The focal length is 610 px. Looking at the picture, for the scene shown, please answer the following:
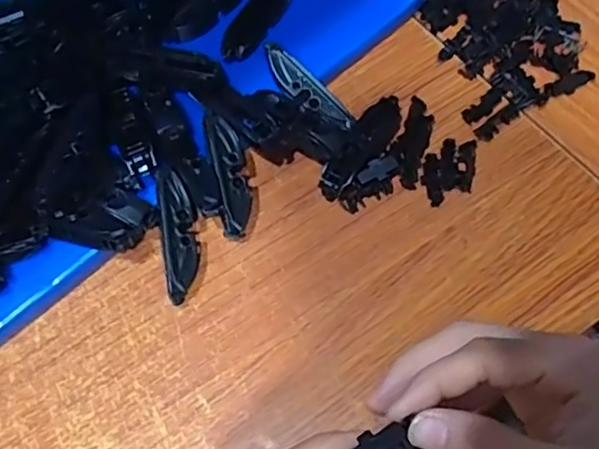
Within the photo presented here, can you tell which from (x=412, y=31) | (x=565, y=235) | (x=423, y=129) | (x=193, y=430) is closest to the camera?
(x=193, y=430)

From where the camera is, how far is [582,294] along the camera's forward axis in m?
0.340

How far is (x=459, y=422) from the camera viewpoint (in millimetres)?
217

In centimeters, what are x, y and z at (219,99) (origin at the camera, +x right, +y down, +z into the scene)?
(-5.0, -7.8, 37.8)

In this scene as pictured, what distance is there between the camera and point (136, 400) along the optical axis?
1.085ft

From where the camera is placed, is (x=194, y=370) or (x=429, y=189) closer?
(x=194, y=370)

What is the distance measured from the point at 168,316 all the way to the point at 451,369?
18.5 centimetres

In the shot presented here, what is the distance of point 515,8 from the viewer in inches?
16.69

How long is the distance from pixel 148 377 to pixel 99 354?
0.033 m

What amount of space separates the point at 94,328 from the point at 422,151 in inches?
8.98

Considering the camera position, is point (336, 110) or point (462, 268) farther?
point (336, 110)

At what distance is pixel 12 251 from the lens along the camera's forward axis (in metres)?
0.354

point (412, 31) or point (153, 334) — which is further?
point (412, 31)

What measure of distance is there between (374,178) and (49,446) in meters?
0.237

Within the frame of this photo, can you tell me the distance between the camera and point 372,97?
1.369ft

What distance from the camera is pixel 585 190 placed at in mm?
370

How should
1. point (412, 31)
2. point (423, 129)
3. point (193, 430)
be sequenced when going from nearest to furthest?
point (193, 430) < point (423, 129) < point (412, 31)

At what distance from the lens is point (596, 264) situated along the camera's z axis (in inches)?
13.69

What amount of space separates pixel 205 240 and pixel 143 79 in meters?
0.107

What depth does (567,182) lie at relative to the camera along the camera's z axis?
37.2 cm

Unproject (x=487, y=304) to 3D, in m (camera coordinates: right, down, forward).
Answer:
(0.105, 0.045, 0.339)

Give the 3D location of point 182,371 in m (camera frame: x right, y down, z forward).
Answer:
(-0.065, 0.082, 0.337)

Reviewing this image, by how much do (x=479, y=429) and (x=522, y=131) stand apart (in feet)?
0.777
